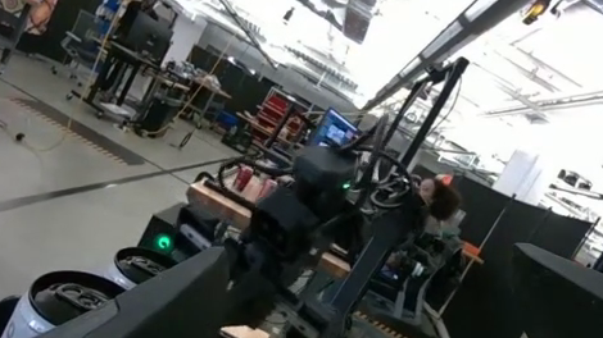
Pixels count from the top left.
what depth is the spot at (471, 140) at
Approximately 4.99 m
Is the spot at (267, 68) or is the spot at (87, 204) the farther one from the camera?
The spot at (267, 68)
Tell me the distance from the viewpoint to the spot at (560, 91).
Approximately 4.25 m
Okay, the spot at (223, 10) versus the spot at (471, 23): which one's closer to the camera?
The spot at (471, 23)
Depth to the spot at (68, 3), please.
Approximately 5.71 m
